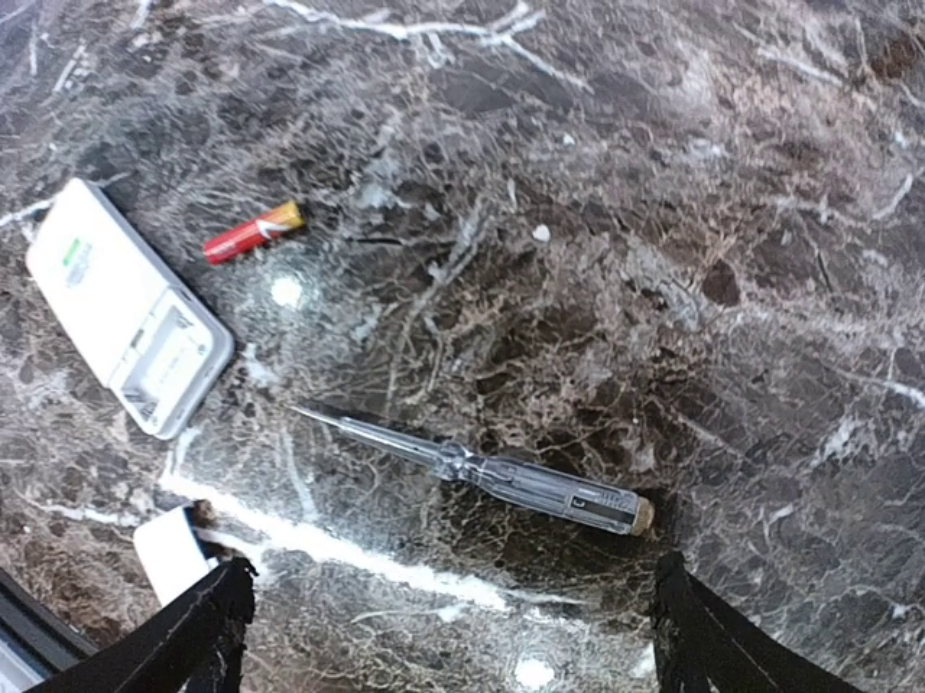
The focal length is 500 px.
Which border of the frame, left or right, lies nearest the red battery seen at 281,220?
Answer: Left
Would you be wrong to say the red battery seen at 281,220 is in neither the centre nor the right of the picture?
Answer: No
